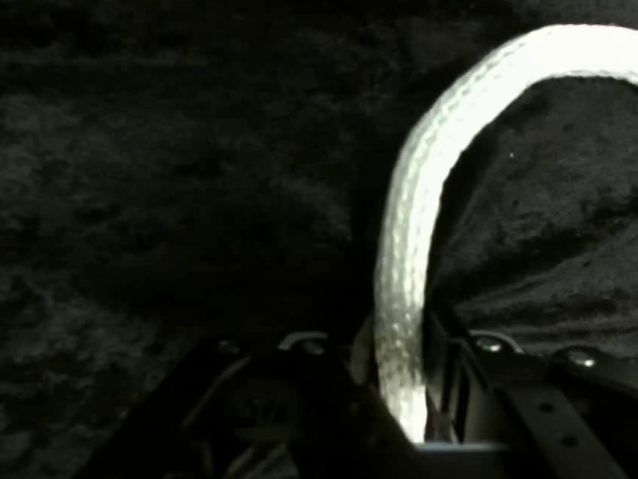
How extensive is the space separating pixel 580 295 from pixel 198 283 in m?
0.13

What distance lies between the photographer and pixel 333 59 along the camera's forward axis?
14.9cm

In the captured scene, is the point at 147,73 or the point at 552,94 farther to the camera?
the point at 552,94

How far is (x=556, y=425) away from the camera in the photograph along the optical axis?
3.70 inches

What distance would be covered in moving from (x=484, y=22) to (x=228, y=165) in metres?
0.08

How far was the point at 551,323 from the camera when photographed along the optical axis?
191 millimetres

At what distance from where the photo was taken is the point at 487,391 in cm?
11.1

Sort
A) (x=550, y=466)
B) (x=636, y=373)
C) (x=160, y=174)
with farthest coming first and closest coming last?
(x=160, y=174), (x=636, y=373), (x=550, y=466)

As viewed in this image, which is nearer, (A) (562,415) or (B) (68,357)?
(A) (562,415)

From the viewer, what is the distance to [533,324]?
0.619 ft

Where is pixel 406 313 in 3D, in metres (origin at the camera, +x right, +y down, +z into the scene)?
(0.022, 0.019, 0.140)

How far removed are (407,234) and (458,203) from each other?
0.04m

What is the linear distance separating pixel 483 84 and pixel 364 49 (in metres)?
0.03

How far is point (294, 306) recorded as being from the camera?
0.529ft

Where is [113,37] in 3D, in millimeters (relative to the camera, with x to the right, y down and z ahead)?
(-49, -48, 131)

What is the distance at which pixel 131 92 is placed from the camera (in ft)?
0.44

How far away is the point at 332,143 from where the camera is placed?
0.15 meters

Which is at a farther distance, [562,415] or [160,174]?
[160,174]

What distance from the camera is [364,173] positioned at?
0.520 feet

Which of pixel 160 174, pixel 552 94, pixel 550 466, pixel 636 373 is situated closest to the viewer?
pixel 550 466

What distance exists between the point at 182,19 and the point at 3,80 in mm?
45

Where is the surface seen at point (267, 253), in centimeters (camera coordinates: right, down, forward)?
(-1.5, 0.4, 15.5)

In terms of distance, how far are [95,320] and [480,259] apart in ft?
0.38
